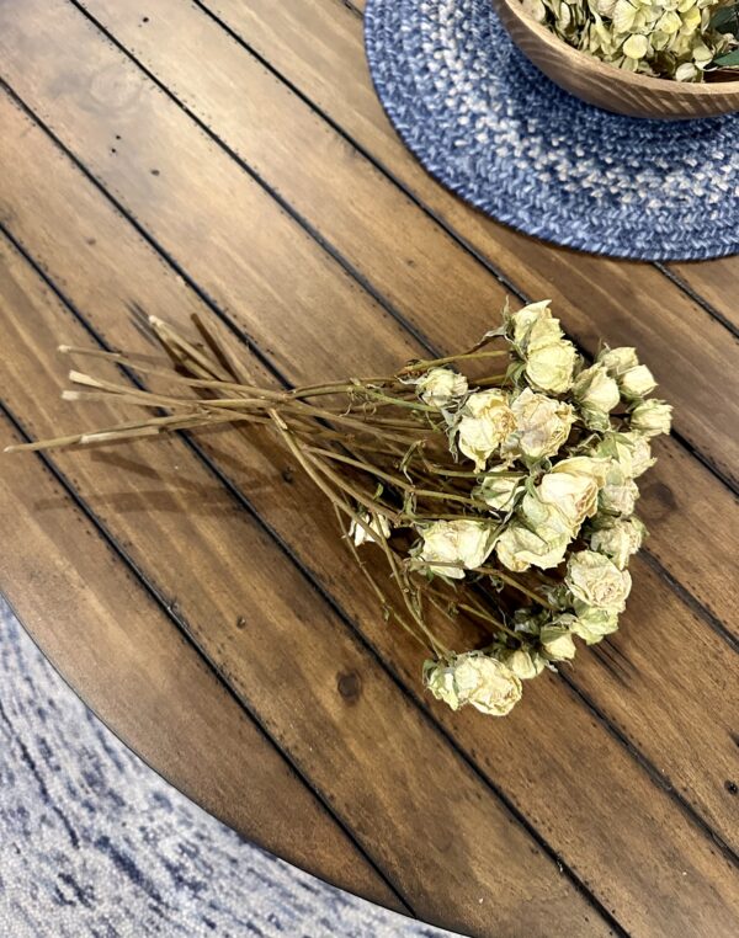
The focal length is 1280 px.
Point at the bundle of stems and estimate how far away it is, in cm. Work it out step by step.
Pixel: (437, 489)
Opposite edges: (63, 346), (634, 548)
Size in pixels = sqrt((634 - 63)^2 + (548 - 346)^2) = 606 px
Actual size: about 37.0 cm
Depth = focal length * actual size / size in pixels = 1280 * 37.0 / 606 = 78.2 cm
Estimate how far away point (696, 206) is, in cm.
93.9
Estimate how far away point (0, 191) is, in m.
0.97
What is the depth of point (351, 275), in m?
0.94
